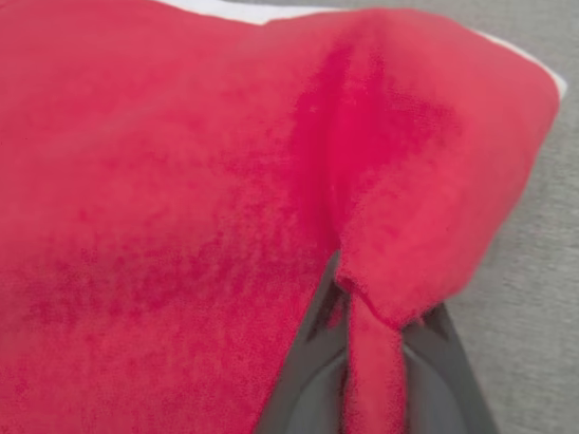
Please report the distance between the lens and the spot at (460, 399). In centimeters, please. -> 6.6
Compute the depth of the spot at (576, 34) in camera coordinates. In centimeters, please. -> 15.5
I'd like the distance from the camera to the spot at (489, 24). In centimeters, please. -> 16.3
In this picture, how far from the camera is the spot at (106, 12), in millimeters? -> 182
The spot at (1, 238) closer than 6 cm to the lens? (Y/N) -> N
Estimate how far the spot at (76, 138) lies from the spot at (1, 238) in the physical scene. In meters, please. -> 0.031
